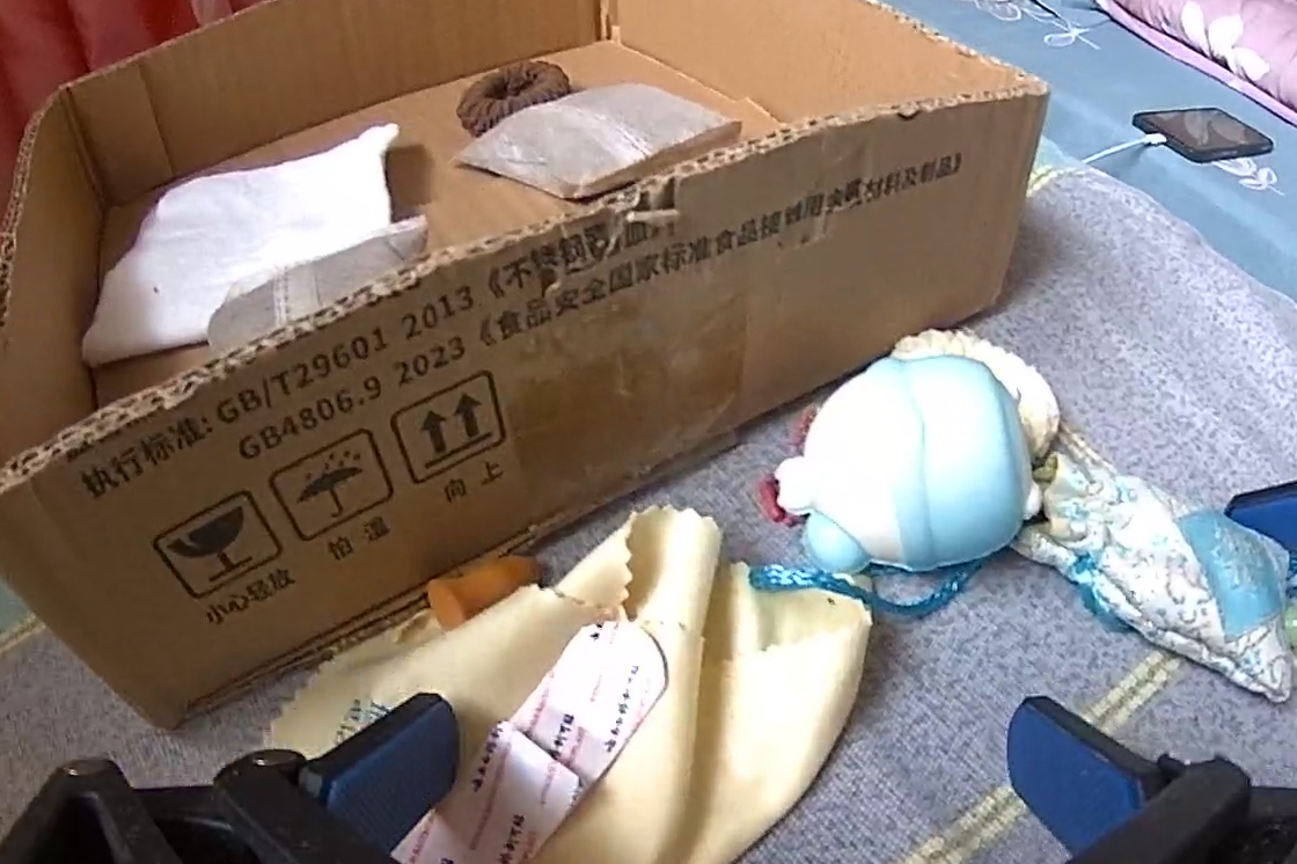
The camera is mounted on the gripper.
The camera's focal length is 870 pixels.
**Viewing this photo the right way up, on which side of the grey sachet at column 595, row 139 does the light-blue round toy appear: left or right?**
right

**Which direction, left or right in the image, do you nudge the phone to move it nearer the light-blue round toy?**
left

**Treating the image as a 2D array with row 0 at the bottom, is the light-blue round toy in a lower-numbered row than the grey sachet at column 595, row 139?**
yes

